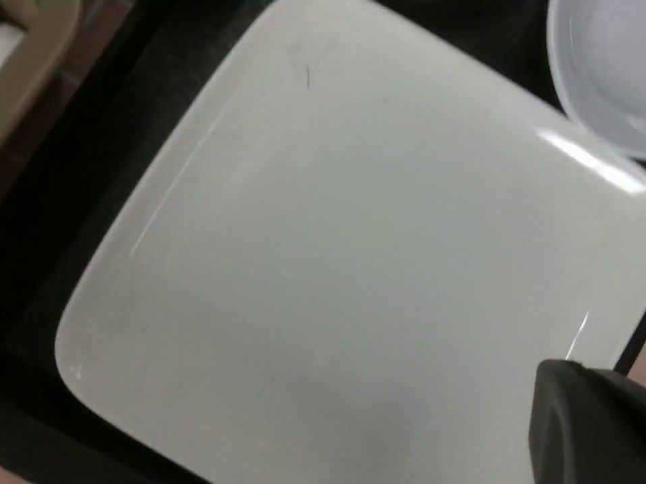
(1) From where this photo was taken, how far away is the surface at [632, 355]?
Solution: 11.8 inches.
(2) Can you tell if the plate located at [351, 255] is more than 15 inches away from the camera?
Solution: No.
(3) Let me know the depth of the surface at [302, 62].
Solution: 11.8 inches.
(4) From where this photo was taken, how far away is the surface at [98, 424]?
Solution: 11.2 inches.
